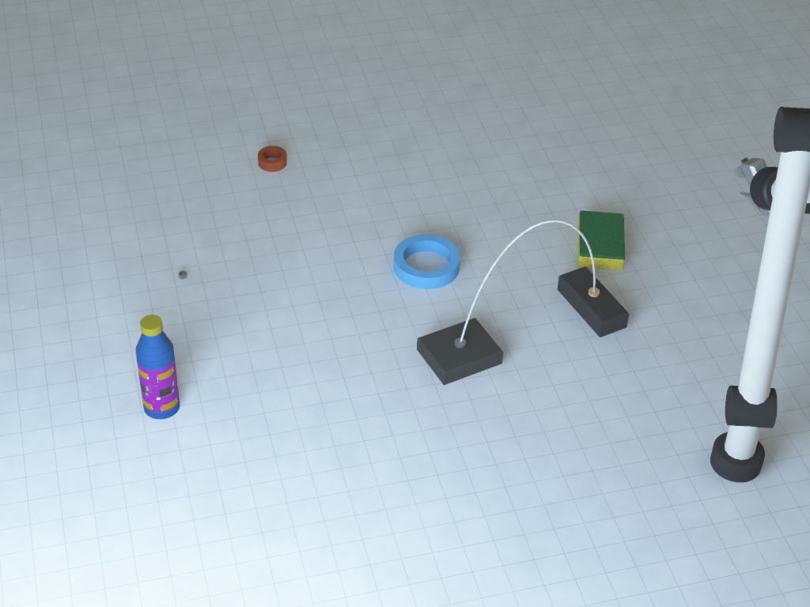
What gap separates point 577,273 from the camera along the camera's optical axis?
234.1cm

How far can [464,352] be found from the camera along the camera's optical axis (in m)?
2.21

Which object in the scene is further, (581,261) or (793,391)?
(581,261)

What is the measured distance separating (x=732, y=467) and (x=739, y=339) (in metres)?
0.30

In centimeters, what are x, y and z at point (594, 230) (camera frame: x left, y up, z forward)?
(-31.1, 12.0, 242.6)

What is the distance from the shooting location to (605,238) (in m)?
2.41

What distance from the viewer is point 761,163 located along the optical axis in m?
2.12

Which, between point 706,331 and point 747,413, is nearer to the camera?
point 747,413

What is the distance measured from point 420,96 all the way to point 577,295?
624 mm

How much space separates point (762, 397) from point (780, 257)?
0.705 ft

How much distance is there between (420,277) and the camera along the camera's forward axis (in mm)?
2340

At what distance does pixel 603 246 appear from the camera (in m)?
2.40

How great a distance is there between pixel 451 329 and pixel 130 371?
1.594ft

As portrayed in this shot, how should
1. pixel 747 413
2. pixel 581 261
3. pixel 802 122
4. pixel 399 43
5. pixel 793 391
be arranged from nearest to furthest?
pixel 802 122, pixel 747 413, pixel 793 391, pixel 581 261, pixel 399 43

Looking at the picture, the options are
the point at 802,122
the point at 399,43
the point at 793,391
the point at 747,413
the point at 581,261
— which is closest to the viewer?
the point at 802,122

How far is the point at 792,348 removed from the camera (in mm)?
2276

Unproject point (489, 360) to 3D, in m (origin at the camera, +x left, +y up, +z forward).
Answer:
(-0.126, -0.085, 2.213)

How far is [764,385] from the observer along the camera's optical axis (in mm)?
1978

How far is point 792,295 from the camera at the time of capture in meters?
2.37

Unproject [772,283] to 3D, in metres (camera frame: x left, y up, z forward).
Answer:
(-0.472, 0.026, 1.900)

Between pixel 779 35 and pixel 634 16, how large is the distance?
287 millimetres

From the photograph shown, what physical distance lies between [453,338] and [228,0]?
1.08 m
